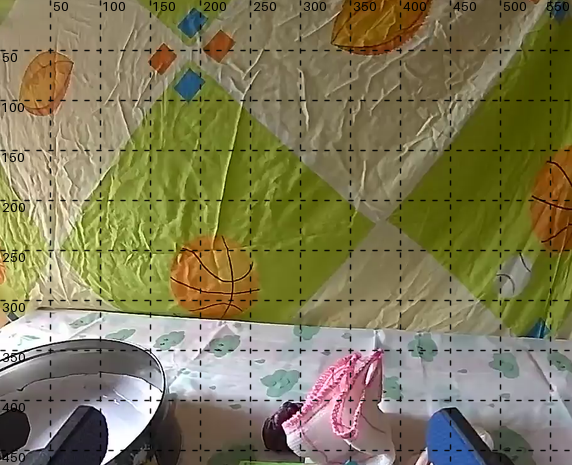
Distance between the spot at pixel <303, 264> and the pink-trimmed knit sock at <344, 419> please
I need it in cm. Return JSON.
{"estimate_cm": 31.3}
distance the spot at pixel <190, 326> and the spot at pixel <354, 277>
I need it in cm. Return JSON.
{"estimate_cm": 27.4}
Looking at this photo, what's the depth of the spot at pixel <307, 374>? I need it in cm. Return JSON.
{"estimate_cm": 45.6}
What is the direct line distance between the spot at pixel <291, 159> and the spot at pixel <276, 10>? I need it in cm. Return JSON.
{"estimate_cm": 22.0}
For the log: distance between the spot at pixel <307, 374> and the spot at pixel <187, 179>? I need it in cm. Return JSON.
{"estimate_cm": 32.1}
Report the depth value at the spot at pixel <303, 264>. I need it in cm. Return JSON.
{"estimate_cm": 56.1}
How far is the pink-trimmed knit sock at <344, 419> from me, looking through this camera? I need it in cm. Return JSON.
{"estimate_cm": 26.3}
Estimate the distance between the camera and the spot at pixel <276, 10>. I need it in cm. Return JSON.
{"estimate_cm": 48.3}
